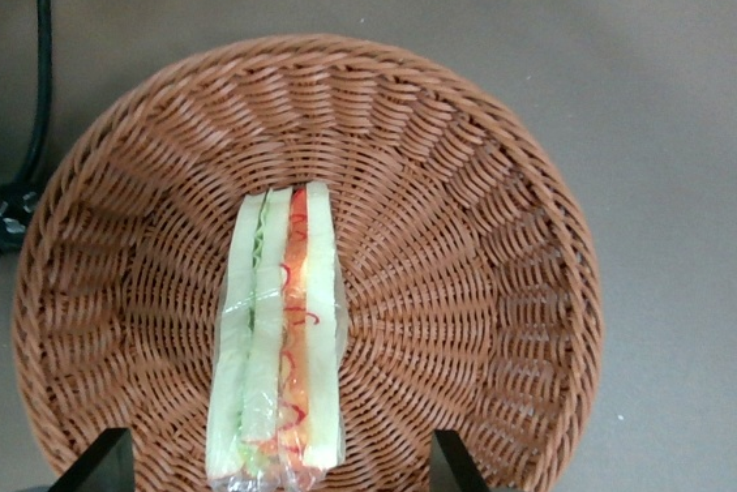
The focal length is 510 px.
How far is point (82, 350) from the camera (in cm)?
27.5
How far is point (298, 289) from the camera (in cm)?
22.3
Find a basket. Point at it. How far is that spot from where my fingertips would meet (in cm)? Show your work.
Where the fingertips would meet: at (285, 436), depth: about 16.3 cm
Basket: at (475, 255), depth: about 29.1 cm
Ahead = object depth - fingertip depth = 29.1 - 16.3 = 12.8 cm
Right of the fingertips: about 10.0 cm
Down from the fingertips: about -6.3 cm
Total distance = sqrt(ahead^2 + right^2 + down^2) = sqrt(12.8^2 + 10.0^2 + (-6.3)^2) = 17.4 cm
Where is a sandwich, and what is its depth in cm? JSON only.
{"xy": [278, 346], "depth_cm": 20.4}
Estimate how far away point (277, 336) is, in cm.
20.8
